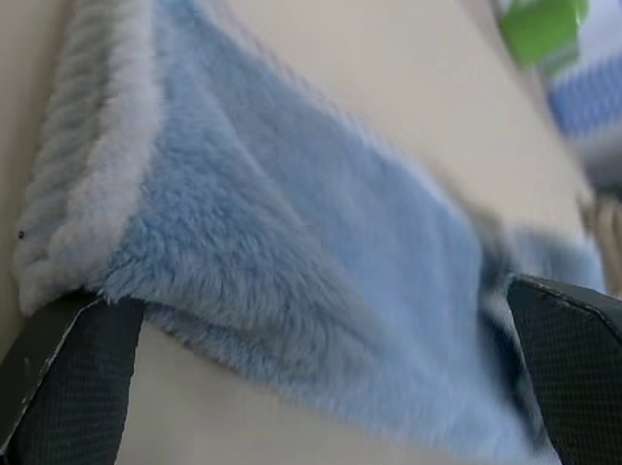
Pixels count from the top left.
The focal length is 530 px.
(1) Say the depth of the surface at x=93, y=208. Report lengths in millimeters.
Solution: 80
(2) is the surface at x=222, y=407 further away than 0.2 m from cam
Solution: Nope
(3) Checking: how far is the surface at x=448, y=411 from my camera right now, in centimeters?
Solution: 15.7
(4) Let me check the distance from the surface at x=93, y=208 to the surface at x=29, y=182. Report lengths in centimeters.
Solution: 1.6
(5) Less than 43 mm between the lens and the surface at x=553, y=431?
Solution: Nope
